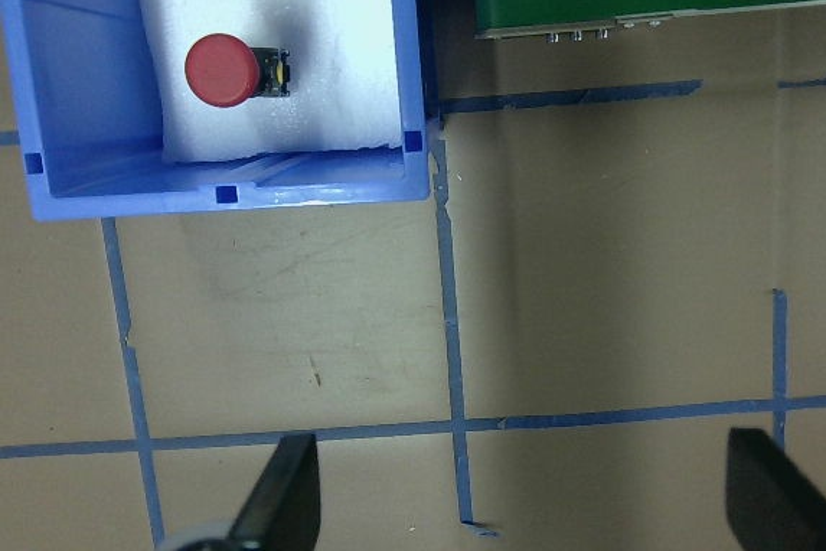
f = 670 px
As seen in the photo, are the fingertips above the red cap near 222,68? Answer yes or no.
No.

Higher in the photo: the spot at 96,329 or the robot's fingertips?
The spot at 96,329.

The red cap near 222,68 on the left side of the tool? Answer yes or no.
Yes.

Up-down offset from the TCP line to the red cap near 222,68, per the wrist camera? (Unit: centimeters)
10.8 cm up.

